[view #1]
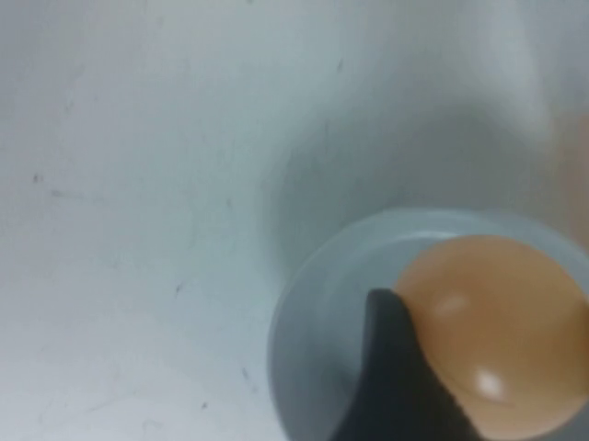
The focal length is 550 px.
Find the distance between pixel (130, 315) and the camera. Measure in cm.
25.5 centimeters
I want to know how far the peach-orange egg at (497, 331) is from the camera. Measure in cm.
13.0 centimeters
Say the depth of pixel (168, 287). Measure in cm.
25.1 centimeters
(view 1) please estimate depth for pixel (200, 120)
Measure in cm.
24.5 centimeters
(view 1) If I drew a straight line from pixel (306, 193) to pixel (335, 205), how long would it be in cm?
1.3 centimeters
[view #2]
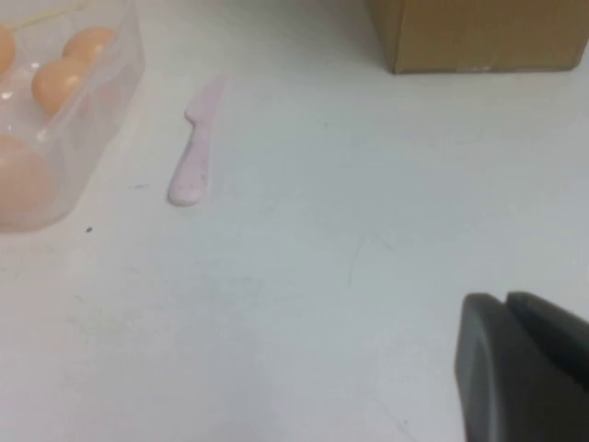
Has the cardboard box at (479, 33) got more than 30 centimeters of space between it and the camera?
Yes
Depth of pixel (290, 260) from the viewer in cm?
29.9 centimeters
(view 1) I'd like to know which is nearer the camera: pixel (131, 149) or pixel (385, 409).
Pixel (385, 409)
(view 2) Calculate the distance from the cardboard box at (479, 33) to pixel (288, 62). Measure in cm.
15.3 centimeters
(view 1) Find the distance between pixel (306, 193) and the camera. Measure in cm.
23.8 centimeters
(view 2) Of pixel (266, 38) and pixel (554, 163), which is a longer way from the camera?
Pixel (266, 38)
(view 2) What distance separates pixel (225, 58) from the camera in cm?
48.4 centimeters
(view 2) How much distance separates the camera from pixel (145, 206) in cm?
33.7 centimeters
